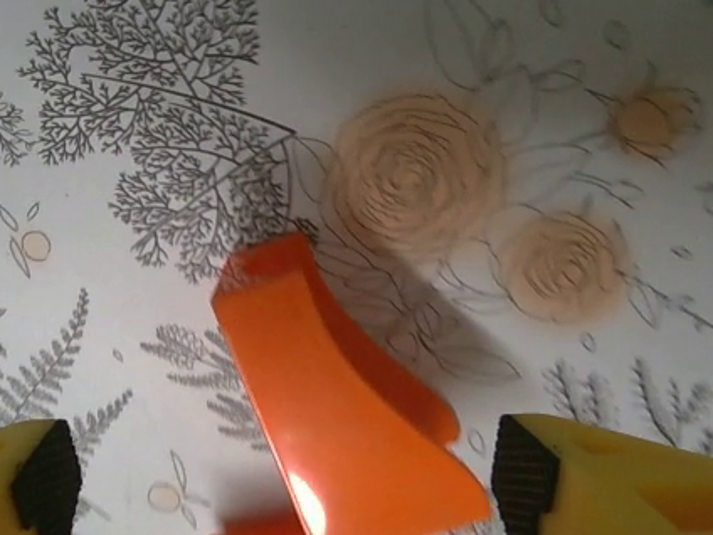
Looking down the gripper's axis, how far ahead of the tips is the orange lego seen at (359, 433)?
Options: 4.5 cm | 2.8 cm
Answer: 2.8 cm
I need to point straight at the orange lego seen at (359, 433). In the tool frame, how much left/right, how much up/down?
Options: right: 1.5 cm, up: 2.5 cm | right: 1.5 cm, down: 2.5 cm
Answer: right: 1.5 cm, down: 2.5 cm
